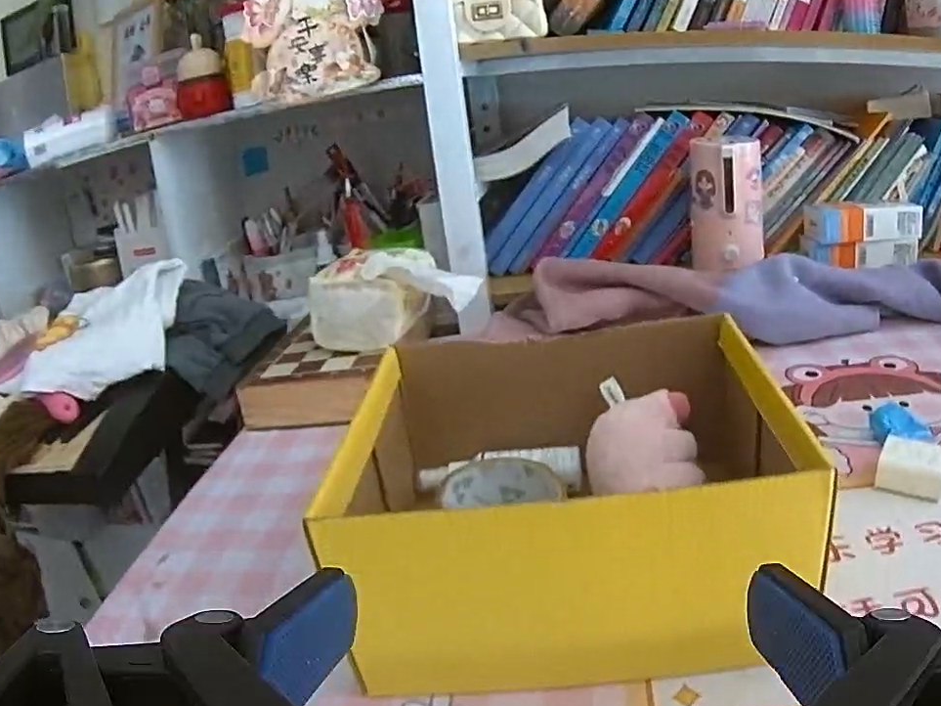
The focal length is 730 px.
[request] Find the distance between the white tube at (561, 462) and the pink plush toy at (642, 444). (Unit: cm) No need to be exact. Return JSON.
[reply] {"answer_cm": 8}
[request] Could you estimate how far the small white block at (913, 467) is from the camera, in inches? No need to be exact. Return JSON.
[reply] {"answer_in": 19}
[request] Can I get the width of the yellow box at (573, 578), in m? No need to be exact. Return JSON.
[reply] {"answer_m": 0.24}
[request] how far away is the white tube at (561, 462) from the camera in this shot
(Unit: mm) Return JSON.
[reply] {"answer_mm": 511}
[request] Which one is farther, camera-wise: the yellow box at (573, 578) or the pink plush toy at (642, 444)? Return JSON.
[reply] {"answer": "pink plush toy"}
